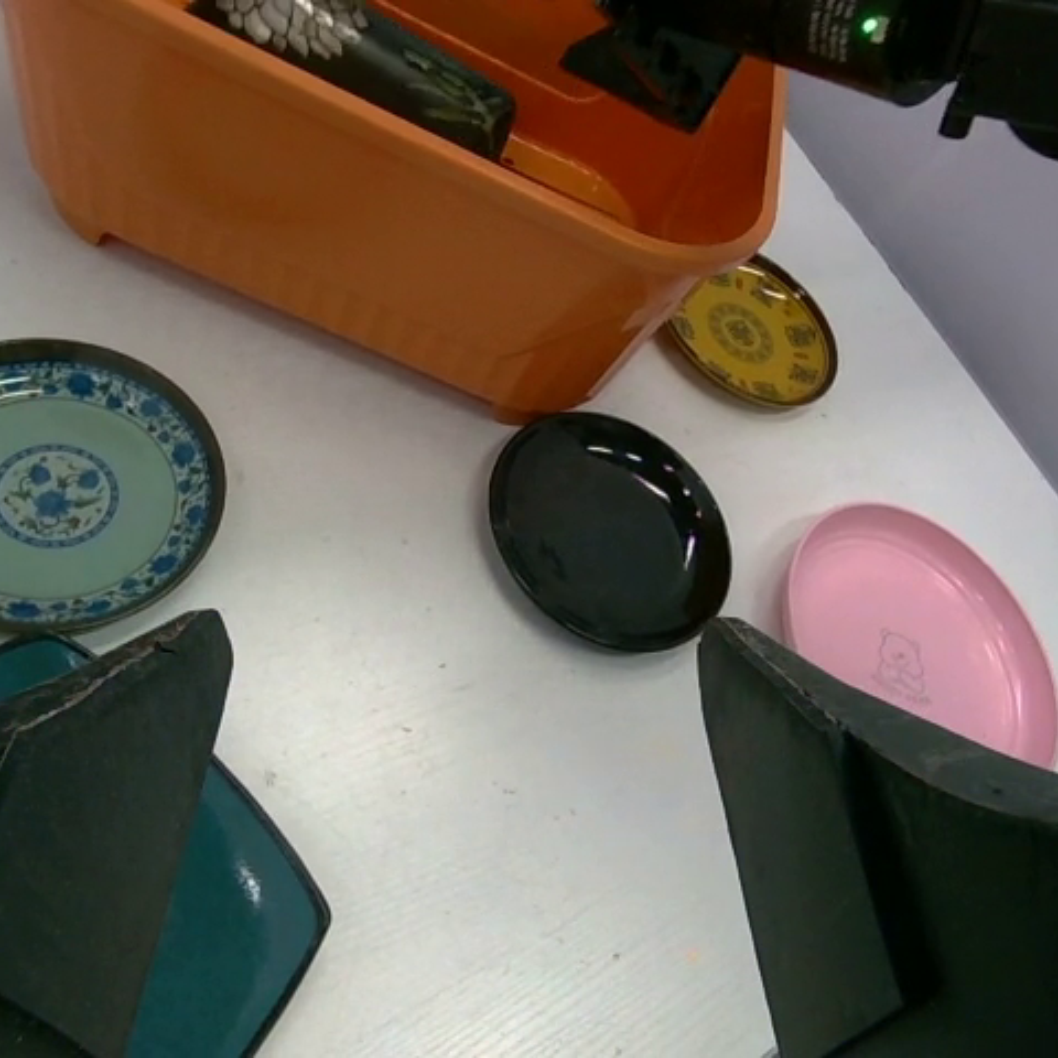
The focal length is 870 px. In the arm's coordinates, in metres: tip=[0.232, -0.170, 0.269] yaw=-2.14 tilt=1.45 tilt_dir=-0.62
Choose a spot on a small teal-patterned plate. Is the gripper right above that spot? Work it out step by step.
Small teal-patterned plate: pixel (34, 486)
Going straight down, the gripper lands at: (254, 875)
Gap right in the picture: about -0.121 m
Gap up in the picture: about 0.160 m
Picture right, in the arm's axes = (cos(yaw), sin(yaw)) = (cos(-2.14), sin(-2.14)) = (-0.539, -0.842)
Picture up, in the arm's axes = (-sin(yaw), cos(yaw)) = (0.842, -0.539)
Move = gap right * picture right + gap up * picture up = -0.121 * (-0.539, -0.842) + 0.160 * (0.842, -0.539) = (0.200, 0.016) m
Target = tip + move = (0.232, -0.170) + (0.200, 0.016) = (0.432, -0.154) m
Length of the move = sqrt(0.200^2 + 0.016^2) = 0.201 m
Lined up (within 0.02 m)? 0.201 >= 0.02, so no
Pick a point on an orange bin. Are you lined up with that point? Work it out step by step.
Orange bin: pixel (514, 276)
Going straight down, the gripper lands at: (254, 875)
Gap right in the picture: about 0.064 m
Gap up in the picture: about 0.247 m
Picture right, in the arm's axes = (cos(yaw), sin(yaw)) = (cos(-2.14), sin(-2.14)) = (-0.539, -0.842)
Picture up, in the arm's axes = (-sin(yaw), cos(yaw)) = (0.842, -0.539)
Move = gap right * picture right + gap up * picture up = 0.064 * (-0.539, -0.842) + 0.247 * (0.842, -0.539) = (0.173, -0.187) m
Target = tip + move = (0.232, -0.170) + (0.173, -0.187) = (0.405, -0.357) m
Length of the move = sqrt(0.173^2 + (-0.187)^2) = 0.255 m
Lined up (within 0.02 m)? 0.255 >= 0.02, so no
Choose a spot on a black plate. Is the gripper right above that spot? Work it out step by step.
Black plate: pixel (607, 527)
Going straight down, the gripper lands at: (254, 875)
Gap right in the picture: about 0.169 m
Gap up in the picture: about 0.202 m
Picture right, in the arm's axes = (cos(yaw), sin(yaw)) = (cos(-2.14), sin(-2.14)) = (-0.539, -0.842)
Picture up, in the arm's axes = (-sin(yaw), cos(yaw)) = (0.842, -0.539)
Move = gap right * picture right + gap up * picture up = 0.169 * (-0.539, -0.842) + 0.202 * (0.842, -0.539) = (0.079, -0.251) m
Target = tip + move = (0.232, -0.170) + (0.079, -0.251) = (0.311, -0.421) m
Length of the move = sqrt(0.079^2 + (-0.251)^2) = 0.263 m
Lined up (within 0.02 m)? 0.263 >= 0.02, so no
